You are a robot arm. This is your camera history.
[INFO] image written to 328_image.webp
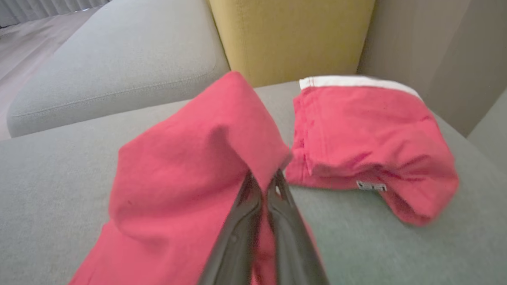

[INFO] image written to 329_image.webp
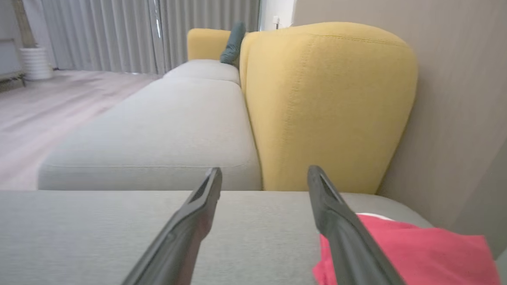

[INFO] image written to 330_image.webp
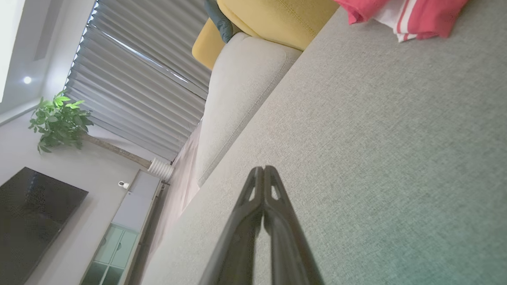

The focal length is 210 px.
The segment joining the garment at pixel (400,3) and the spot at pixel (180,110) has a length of 4116 mm.
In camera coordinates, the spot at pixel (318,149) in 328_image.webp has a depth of 206 mm.
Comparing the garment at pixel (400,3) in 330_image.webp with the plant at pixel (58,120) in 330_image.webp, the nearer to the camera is the garment.
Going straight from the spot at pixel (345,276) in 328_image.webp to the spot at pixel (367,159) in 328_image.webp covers 100 mm.
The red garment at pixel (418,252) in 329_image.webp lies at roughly 222 mm from the camera.
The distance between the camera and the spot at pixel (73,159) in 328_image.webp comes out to 286 mm.
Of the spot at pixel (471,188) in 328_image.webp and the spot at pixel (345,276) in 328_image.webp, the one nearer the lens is the spot at pixel (345,276) in 328_image.webp.
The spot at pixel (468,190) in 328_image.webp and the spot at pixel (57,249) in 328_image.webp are 420 mm apart.
